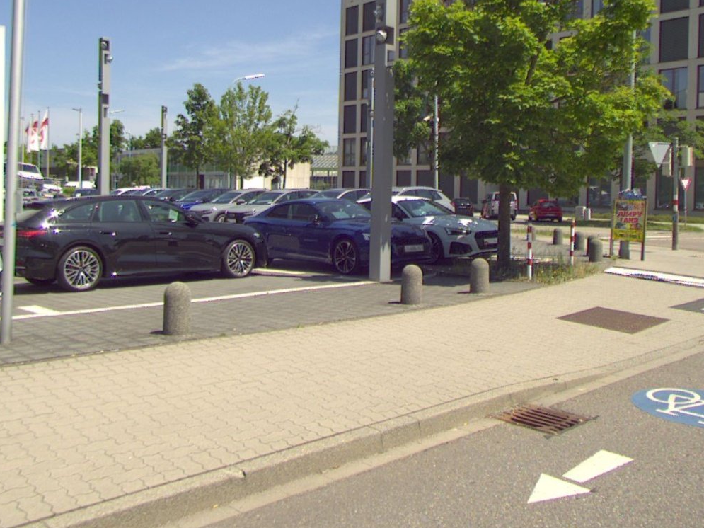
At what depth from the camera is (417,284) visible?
10873 mm

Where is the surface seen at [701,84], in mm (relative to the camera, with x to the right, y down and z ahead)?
(24714, -12326, 51073)

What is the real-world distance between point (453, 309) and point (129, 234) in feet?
17.4

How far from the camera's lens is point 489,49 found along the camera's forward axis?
11.0m

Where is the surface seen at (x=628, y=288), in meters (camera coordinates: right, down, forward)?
(4.04, 0.32, 10.75)

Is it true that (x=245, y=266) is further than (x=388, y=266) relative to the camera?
Yes

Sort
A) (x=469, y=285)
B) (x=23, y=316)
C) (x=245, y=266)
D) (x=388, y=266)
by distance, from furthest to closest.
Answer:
(x=245, y=266) → (x=388, y=266) → (x=469, y=285) → (x=23, y=316)

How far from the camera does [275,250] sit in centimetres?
1438

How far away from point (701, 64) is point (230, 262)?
161 feet

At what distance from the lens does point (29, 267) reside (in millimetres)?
9921

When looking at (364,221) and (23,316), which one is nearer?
(23,316)

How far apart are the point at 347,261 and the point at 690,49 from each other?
156 feet

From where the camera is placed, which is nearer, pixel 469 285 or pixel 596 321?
pixel 596 321

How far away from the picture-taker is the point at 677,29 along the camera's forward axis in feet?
170

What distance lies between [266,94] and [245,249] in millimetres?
25069

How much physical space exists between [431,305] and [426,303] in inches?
4.1

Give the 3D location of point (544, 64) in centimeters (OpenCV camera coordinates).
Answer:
(342, -343, 1257)

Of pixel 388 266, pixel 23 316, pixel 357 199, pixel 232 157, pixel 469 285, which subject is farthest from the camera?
pixel 232 157

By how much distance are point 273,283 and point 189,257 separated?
162cm

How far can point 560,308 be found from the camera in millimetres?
8863

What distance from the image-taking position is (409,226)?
42.5 feet

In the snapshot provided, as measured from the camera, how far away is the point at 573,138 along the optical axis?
1337 centimetres

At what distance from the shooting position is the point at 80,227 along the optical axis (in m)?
10.3
